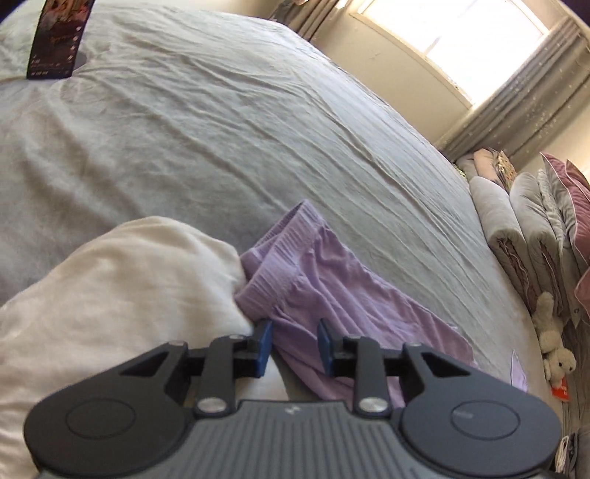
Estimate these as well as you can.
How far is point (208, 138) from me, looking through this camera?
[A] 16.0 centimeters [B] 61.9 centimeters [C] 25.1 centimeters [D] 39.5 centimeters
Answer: C
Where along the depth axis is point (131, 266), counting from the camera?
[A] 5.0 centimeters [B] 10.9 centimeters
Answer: B
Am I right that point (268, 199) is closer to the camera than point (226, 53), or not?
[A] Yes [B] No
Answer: A
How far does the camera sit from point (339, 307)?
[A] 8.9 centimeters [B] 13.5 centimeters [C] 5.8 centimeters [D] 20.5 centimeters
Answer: D
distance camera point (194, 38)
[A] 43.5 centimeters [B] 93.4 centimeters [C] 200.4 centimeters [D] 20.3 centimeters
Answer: A
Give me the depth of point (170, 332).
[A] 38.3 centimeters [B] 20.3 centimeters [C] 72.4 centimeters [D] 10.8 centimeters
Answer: D
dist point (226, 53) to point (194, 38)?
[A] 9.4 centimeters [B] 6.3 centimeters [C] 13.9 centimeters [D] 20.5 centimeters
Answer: A
